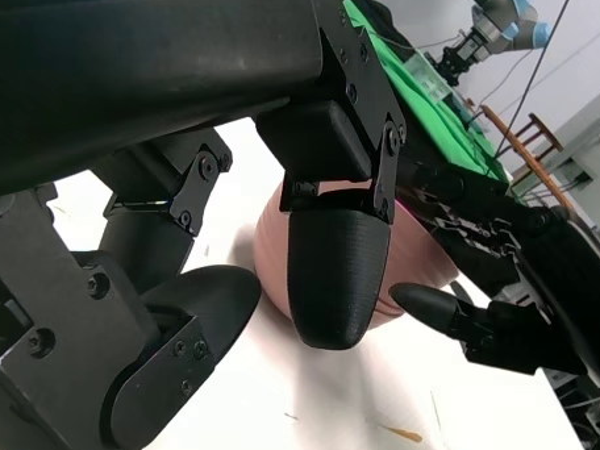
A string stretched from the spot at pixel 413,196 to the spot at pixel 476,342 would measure 3.6 in.
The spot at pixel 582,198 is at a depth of 62.1 in.
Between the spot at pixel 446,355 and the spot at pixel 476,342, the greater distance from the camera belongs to the spot at pixel 446,355.
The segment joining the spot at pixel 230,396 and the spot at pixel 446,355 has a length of 12.6 in.
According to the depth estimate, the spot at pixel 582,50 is 85.8 in from the camera.
